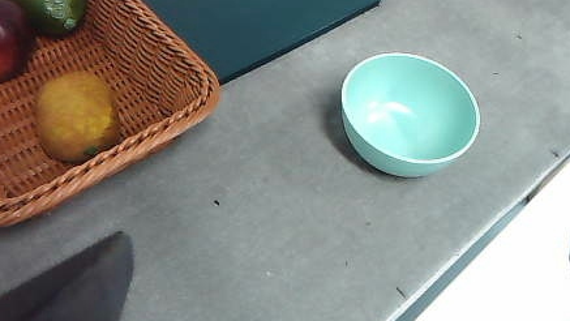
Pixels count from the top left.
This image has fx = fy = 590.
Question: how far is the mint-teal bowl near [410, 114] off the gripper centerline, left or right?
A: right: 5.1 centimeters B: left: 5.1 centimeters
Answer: A

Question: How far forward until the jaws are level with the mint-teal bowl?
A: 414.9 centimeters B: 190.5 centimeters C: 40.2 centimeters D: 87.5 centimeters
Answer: C

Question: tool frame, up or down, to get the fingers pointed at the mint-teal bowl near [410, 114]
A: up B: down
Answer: B

